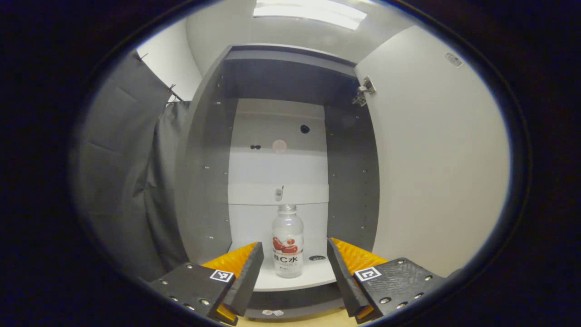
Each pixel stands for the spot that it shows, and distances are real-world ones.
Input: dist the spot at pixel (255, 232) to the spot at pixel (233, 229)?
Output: 8.1 centimetres
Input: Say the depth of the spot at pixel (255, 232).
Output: 45.5 centimetres
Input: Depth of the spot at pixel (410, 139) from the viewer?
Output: 19.1 centimetres
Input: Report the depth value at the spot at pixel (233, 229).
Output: 44.1 centimetres
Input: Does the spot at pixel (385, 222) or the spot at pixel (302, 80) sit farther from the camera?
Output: the spot at pixel (302, 80)
